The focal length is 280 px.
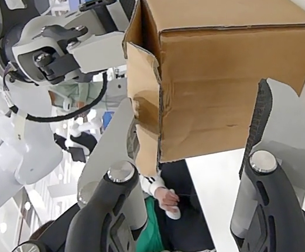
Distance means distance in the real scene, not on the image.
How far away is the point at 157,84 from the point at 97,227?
6.5cm

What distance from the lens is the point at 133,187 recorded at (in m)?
0.09

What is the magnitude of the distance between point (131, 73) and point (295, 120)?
0.08 metres

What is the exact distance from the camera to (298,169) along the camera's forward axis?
83mm

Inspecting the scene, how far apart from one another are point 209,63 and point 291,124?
4.8cm

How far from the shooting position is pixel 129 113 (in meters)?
0.12

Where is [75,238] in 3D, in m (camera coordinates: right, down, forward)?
(-0.019, 0.027, 0.074)

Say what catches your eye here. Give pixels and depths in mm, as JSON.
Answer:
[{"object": "carton", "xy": [220, 72], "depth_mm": 126}]

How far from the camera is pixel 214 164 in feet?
1.10

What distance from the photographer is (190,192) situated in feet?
4.26

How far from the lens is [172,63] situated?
0.391 ft

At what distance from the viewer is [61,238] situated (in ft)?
0.28

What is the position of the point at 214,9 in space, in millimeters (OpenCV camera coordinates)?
(26, -54, 127)

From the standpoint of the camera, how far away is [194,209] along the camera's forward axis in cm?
127.4
